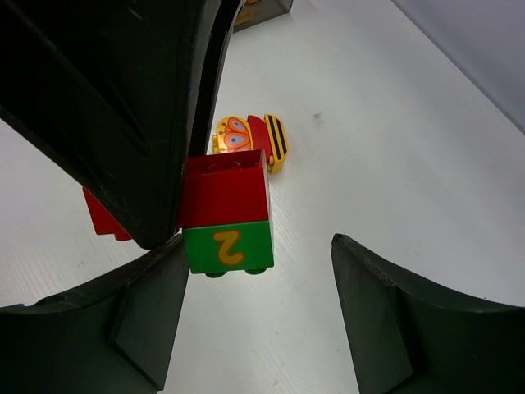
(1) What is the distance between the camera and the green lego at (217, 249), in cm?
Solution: 11.4 cm.
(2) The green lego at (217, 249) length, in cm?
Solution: 3.0 cm.
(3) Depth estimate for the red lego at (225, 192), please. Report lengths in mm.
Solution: 108 mm.
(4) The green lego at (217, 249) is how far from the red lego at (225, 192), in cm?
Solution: 2.1 cm.
